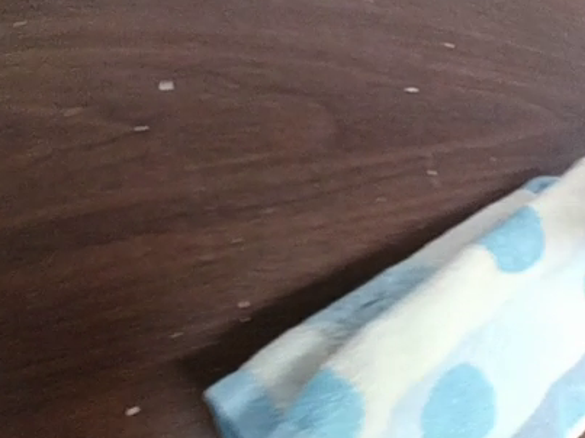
(1) In this picture, how far from the camera is the surface at <225, 231>? Round it.
Solution: 19 cm.
(2) What is the depth value of the surface at <164, 358>? Round it.
Solution: 17 cm.
(3) Distance of the surface at <212, 228> from the lens? Round it.
Solution: 19 cm.
(4) Range to the surface at <198, 435>? Round it.
Solution: 17 cm.
(5) what depth is the surface at <132, 76> at
Round it.
Solution: 19 cm.
(6) Tell me how far into the scene the surface at <453, 258> sits, measured from the camera. Round it.
Solution: 20 cm.
(7) Is the surface at <285, 138> more distant from the camera than 8.4 cm?
Solution: Yes.
